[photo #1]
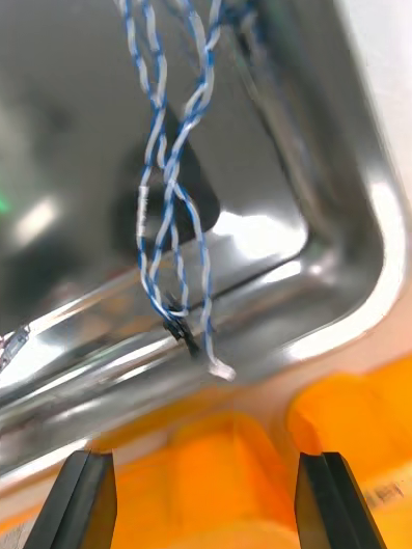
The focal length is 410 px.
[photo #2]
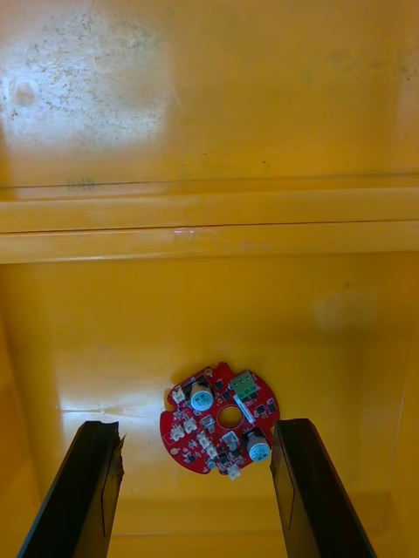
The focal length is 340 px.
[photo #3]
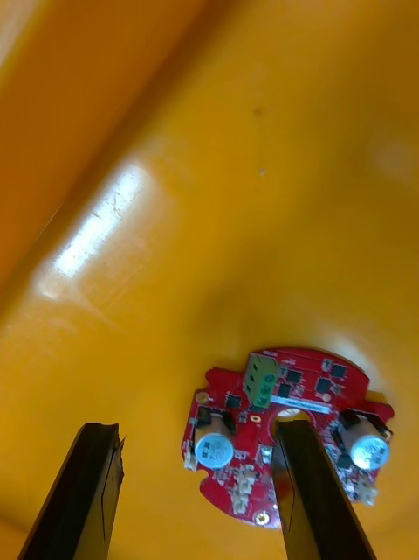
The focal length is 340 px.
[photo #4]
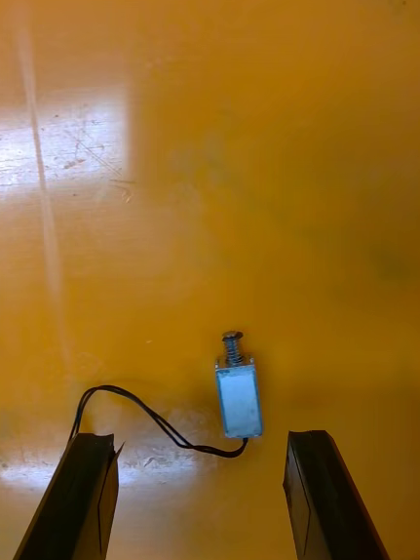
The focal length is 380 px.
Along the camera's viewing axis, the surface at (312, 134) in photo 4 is 0.102 m out.
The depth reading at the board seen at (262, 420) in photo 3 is 0.151 m.
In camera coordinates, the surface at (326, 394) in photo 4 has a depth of 0.120 m.
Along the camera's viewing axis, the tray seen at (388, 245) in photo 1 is 0.147 m out.
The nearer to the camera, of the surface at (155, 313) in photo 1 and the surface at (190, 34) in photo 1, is the surface at (190, 34) in photo 1.
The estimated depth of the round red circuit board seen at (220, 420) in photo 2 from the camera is 0.263 m.
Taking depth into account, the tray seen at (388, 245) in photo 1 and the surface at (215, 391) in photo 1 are 0.087 m apart.
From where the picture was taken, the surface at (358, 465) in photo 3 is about 0.137 m away.
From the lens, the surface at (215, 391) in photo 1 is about 0.166 m away.
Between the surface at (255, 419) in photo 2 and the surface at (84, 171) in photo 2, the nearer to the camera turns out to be the surface at (84, 171) in photo 2.
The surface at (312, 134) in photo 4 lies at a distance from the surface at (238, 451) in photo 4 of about 0.098 m.
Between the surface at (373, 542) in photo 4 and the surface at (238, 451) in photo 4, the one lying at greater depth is the surface at (238, 451) in photo 4.
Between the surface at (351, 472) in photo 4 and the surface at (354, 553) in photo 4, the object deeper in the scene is the surface at (351, 472) in photo 4.
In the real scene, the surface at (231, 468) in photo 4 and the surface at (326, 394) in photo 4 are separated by 0.039 m, point to point.
